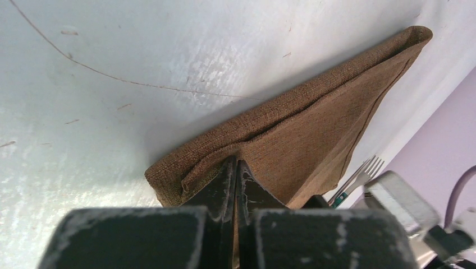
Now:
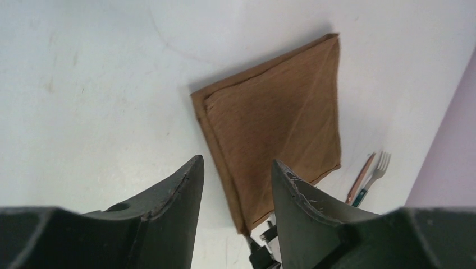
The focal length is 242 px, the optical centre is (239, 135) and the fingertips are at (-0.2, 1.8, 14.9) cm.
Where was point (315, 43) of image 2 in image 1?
[397, 47]
